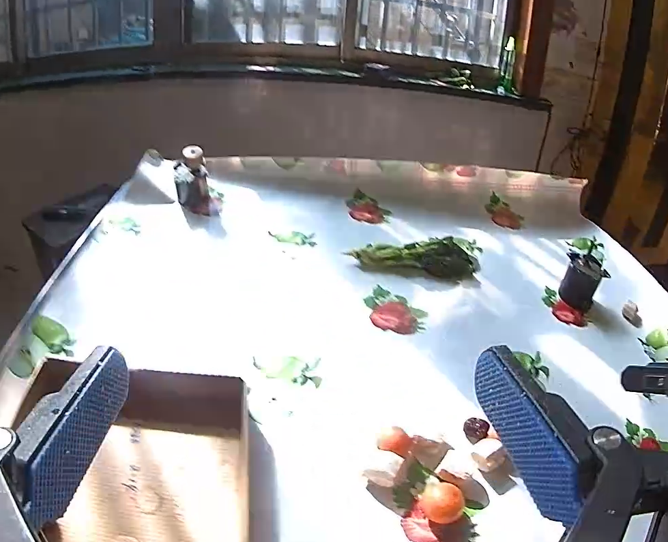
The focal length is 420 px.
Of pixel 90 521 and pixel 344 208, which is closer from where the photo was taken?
pixel 90 521

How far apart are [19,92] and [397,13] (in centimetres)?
139.0

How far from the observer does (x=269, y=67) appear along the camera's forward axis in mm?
1206

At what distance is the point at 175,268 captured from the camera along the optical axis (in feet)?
1.755

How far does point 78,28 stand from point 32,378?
1.497 metres

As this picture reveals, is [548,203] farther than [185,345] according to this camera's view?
Yes

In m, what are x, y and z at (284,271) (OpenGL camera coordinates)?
(-0.066, 0.000, -0.559)

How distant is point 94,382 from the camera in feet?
0.306

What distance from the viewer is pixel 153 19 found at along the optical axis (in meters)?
1.150

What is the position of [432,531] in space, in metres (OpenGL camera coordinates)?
(0.084, -0.215, -0.290)

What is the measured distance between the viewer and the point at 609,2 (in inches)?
42.43

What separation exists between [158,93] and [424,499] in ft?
4.324

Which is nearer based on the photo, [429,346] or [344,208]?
[429,346]

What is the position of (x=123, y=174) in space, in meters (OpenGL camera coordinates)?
(-0.744, 0.329, -1.322)

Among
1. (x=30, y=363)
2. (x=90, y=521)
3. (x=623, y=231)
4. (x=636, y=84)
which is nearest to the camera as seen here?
(x=90, y=521)

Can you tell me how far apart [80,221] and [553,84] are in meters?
1.681

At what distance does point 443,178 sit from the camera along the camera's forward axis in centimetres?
74.1

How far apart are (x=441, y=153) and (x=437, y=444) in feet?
4.032

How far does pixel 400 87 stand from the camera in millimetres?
1250

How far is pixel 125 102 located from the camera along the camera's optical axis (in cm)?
117.6

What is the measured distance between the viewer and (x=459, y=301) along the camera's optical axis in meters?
0.538

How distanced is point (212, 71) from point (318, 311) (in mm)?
1010

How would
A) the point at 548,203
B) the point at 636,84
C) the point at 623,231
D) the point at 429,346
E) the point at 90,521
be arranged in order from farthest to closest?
the point at 623,231
the point at 636,84
the point at 548,203
the point at 429,346
the point at 90,521
